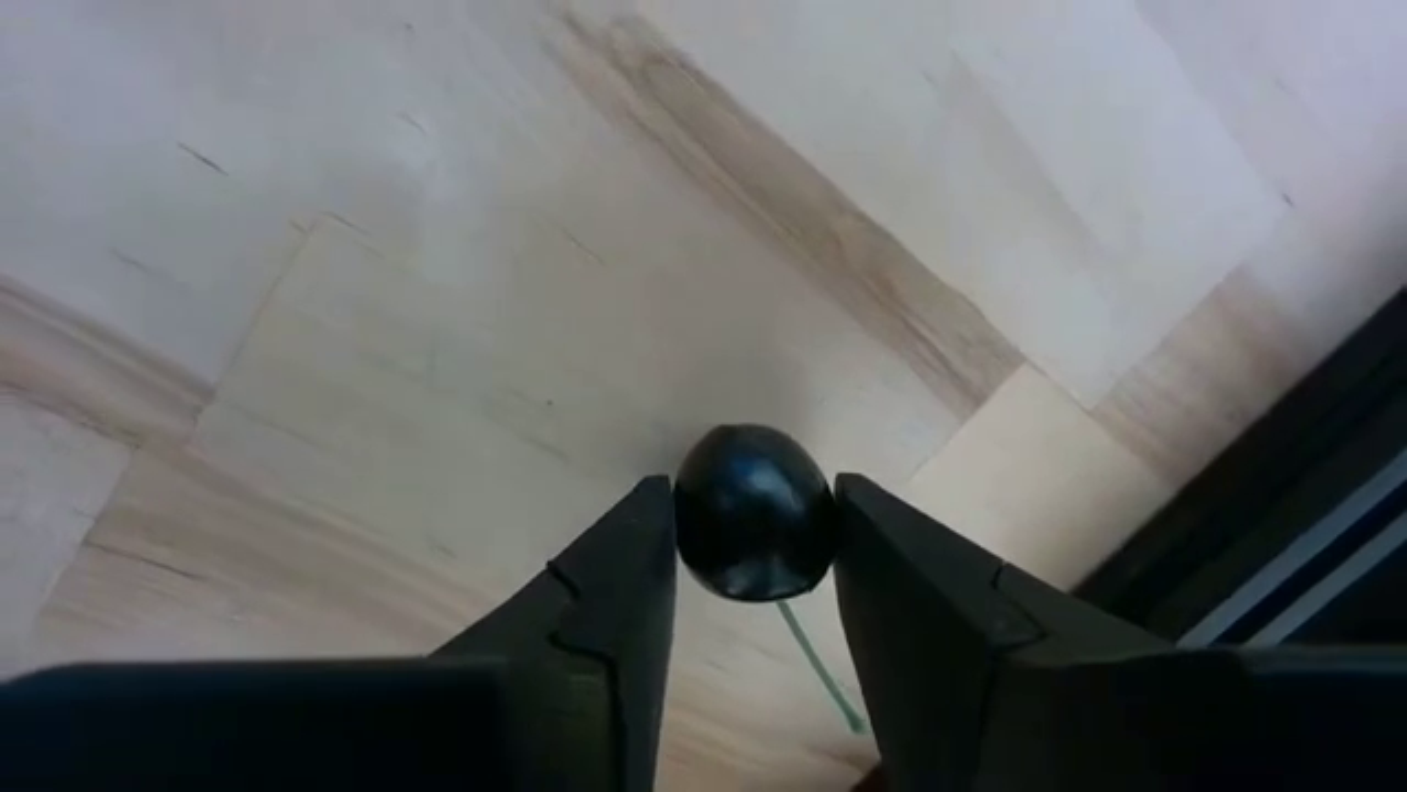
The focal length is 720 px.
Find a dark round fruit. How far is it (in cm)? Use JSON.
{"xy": [750, 511], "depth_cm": 10.0}
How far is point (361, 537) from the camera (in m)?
0.115
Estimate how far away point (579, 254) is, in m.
0.102
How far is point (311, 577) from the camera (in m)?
0.117
